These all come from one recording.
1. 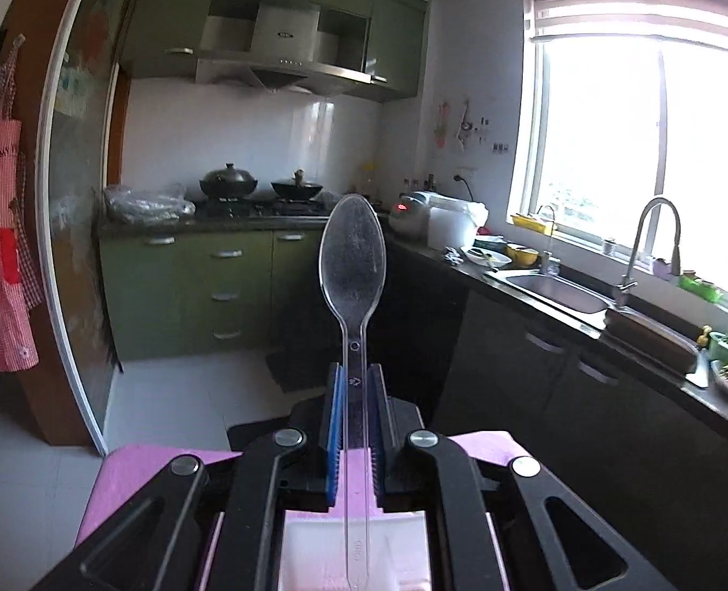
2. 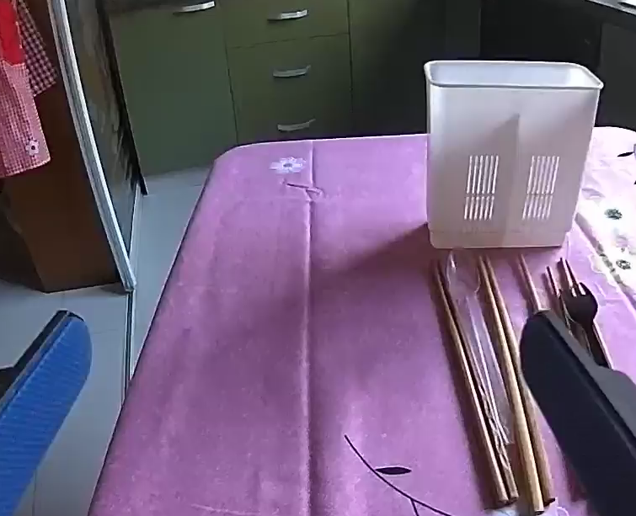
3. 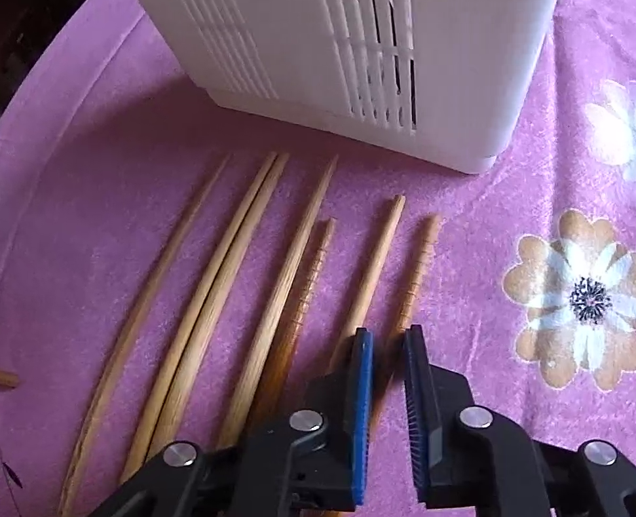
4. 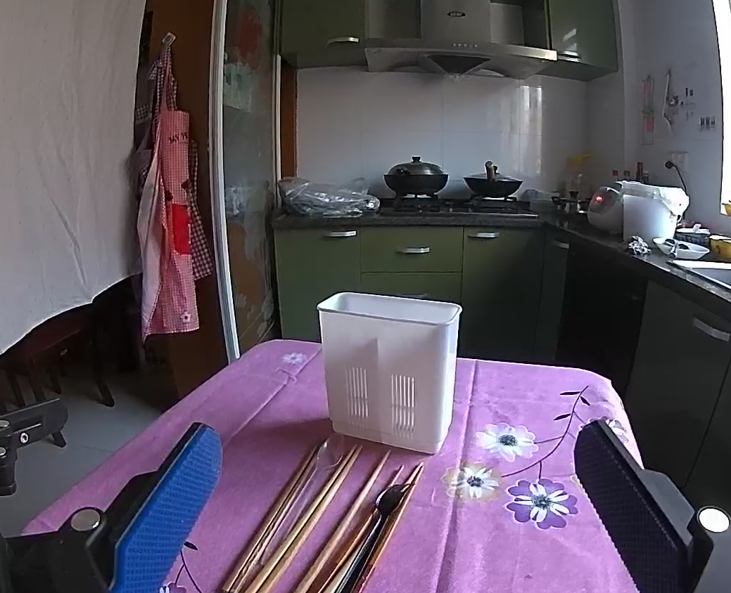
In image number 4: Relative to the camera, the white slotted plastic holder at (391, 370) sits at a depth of 0.43 m.
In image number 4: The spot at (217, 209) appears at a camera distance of 1.37 m.
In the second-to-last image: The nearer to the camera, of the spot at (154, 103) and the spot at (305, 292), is the spot at (305, 292).
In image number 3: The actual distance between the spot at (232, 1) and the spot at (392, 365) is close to 0.12 m.
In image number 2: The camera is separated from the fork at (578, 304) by 0.37 m.
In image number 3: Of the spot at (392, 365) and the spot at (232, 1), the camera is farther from the spot at (392, 365).
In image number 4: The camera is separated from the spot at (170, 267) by 1.36 m.
